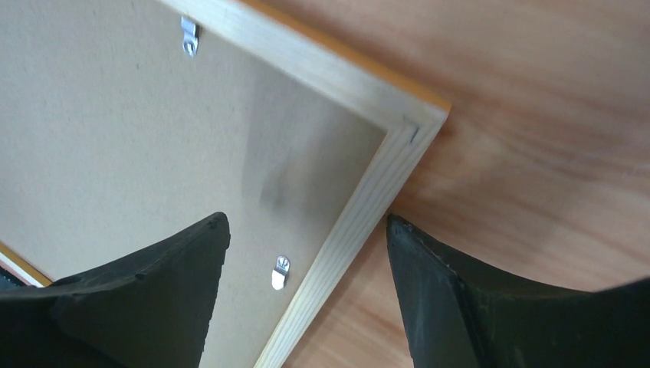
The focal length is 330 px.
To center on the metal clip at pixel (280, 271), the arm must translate left.
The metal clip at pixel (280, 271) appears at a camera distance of 19 centimetres.
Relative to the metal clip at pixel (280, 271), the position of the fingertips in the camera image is higher.
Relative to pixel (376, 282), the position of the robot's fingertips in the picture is higher.
